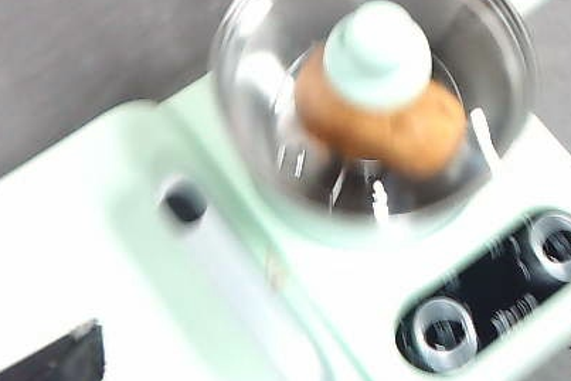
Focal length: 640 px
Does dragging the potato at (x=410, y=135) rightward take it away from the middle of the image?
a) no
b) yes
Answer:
b
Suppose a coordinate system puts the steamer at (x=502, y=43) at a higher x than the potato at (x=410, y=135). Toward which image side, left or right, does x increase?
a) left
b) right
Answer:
b
